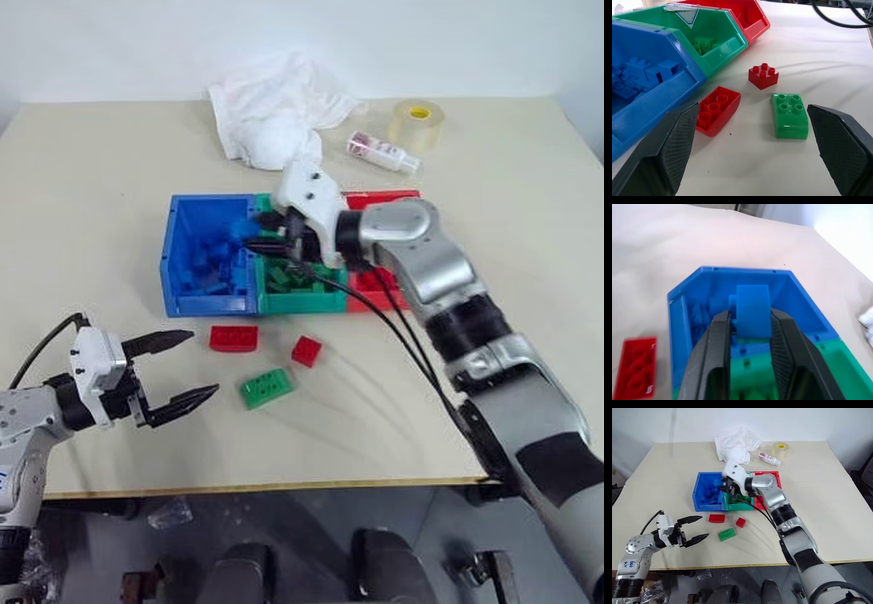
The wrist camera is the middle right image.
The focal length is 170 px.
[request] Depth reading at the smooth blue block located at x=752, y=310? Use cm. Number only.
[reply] 8.8
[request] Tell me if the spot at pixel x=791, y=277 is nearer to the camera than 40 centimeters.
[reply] yep
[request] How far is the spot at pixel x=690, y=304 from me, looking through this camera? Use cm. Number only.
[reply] 21.1
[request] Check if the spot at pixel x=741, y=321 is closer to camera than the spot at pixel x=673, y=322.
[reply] yep
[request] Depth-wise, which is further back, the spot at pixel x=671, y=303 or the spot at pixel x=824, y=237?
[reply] spot at pixel x=824, y=237
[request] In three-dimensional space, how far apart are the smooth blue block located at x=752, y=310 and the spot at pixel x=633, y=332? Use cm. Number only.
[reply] 18.6
